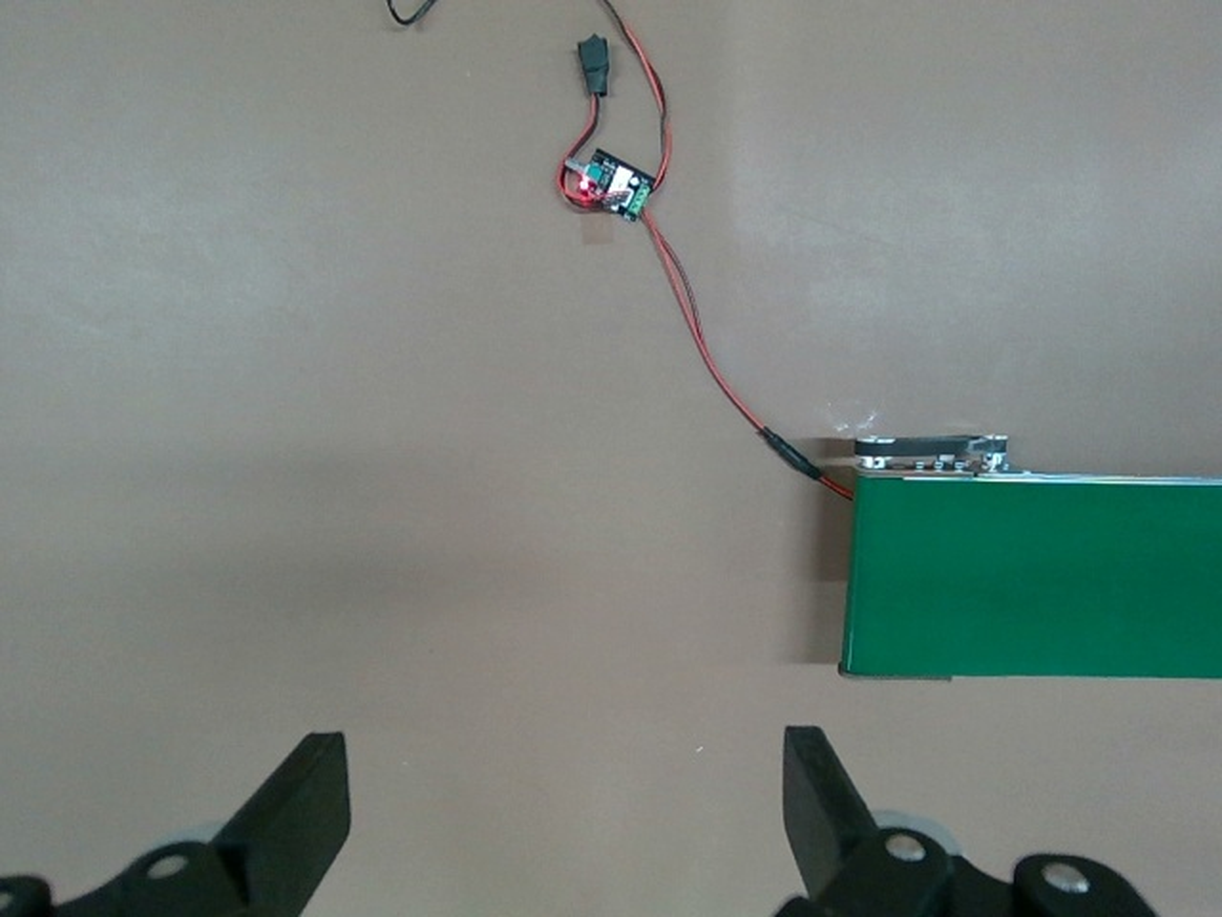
Query: wondering how long the small circuit board is
In centimeters, please. Tell me briefly.
Result: Approximately 5.4 centimeters.
Query: Determine the physical width of the small circuit board. In centimeters, please. Tell me briefly.
Result: It measures about 3.4 centimeters.
